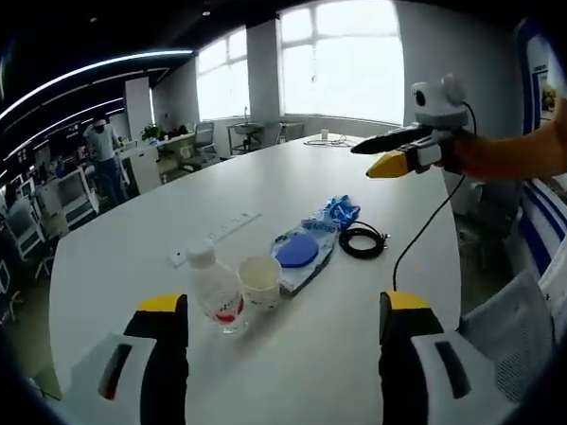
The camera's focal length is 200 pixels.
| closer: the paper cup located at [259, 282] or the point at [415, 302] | the point at [415, 302] |
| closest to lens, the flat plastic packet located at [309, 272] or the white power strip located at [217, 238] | the flat plastic packet |
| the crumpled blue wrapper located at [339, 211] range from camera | 0.536 meters |
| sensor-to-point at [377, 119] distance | 2.005 meters |
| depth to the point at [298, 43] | 2.041 meters |
